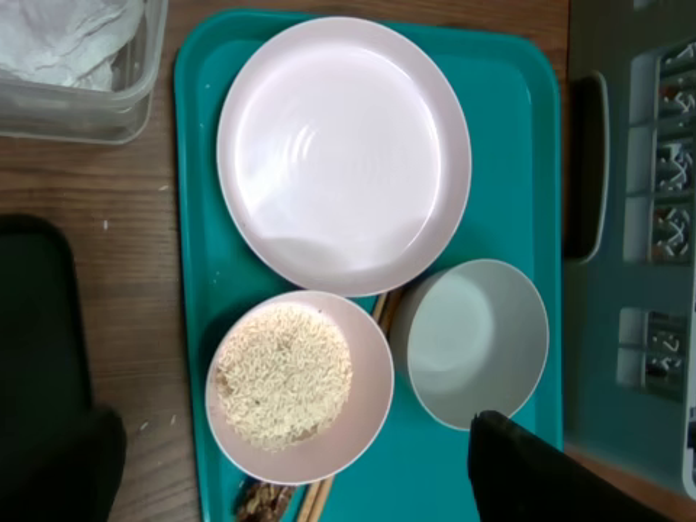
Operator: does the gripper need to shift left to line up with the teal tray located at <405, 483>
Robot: No
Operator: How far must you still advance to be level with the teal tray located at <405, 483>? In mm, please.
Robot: About 182 mm.
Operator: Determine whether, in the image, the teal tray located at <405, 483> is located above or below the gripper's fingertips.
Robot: The teal tray located at <405, 483> appears below the gripper's fingertips in the image.
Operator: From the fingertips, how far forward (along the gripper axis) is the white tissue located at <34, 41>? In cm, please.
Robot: Approximately 19.8 cm.
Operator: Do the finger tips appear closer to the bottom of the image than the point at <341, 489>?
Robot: No.
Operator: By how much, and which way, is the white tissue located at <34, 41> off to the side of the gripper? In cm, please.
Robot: Should be 13.8 cm to the left.
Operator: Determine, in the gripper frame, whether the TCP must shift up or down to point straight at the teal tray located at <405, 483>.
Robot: It's down in the gripper's frame.
